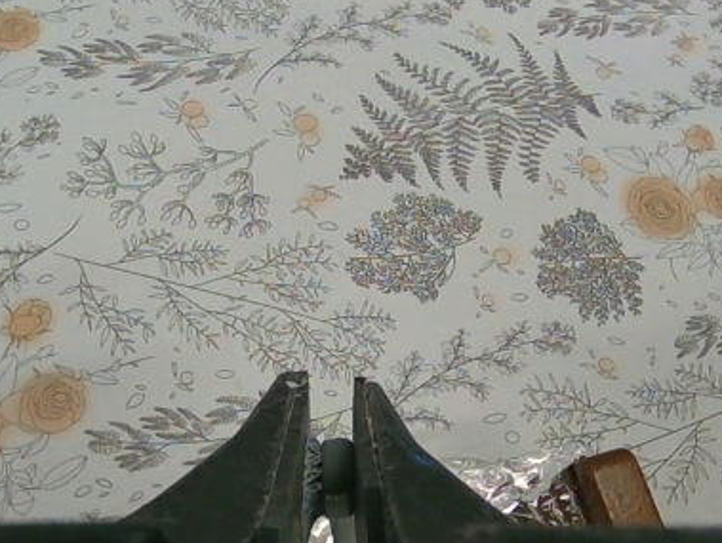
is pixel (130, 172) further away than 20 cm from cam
Yes
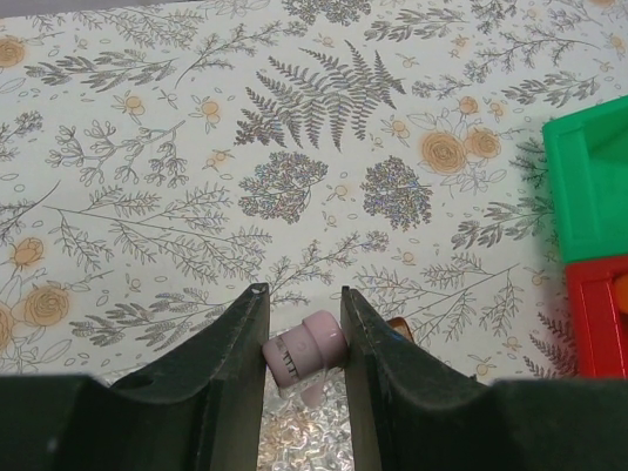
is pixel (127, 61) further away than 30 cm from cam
Yes
